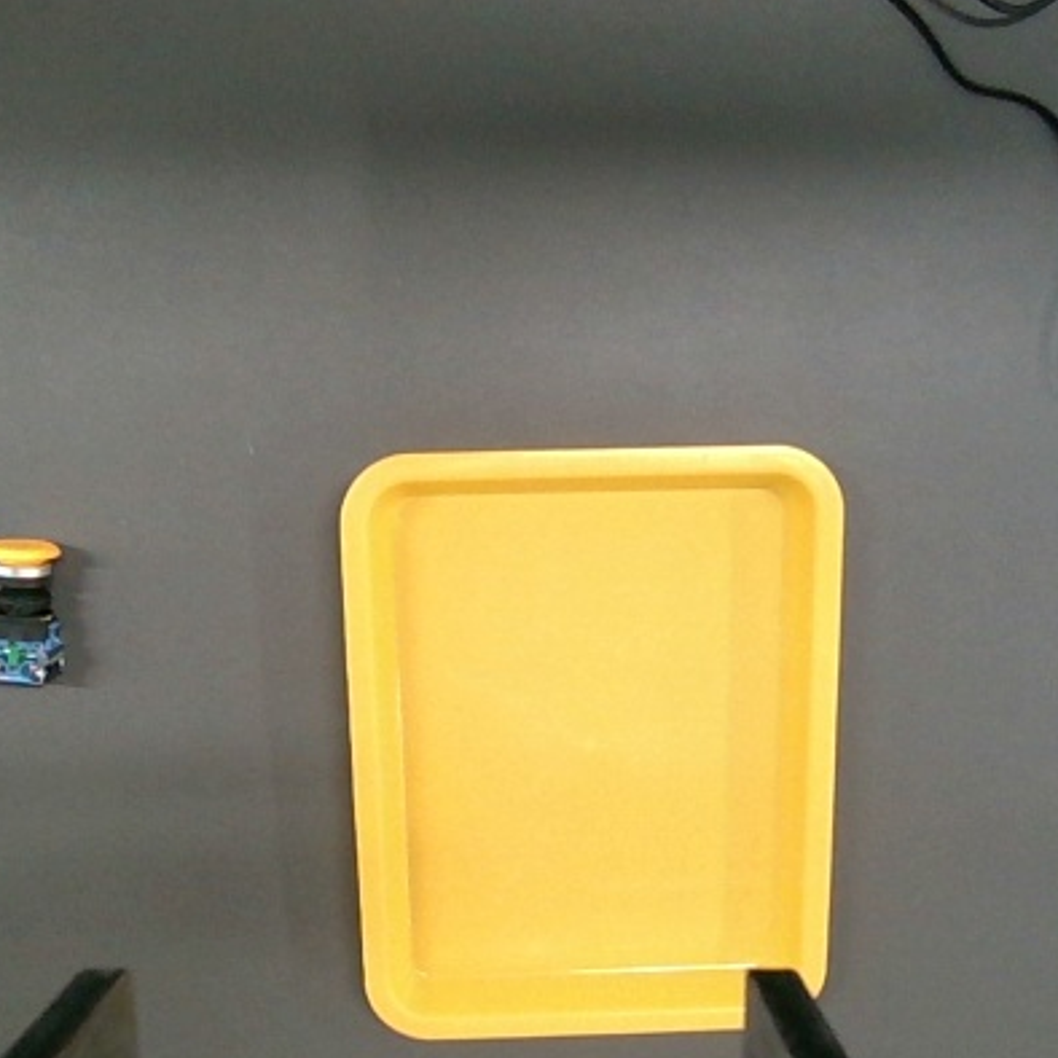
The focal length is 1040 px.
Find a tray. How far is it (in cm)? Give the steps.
Location: (592, 635)
Edges: (590, 452), (604, 1032)
Span in the image = √((604 − 590)² + (1032 − 452)²) = 580 px
True span ≈ 33.3 cm
Depth = focal length × true span ÷ span in the image = 1040 × 33.3 ÷ 580 = 59.7 cm
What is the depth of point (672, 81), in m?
0.54
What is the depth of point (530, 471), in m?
0.54
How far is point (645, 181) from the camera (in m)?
0.54
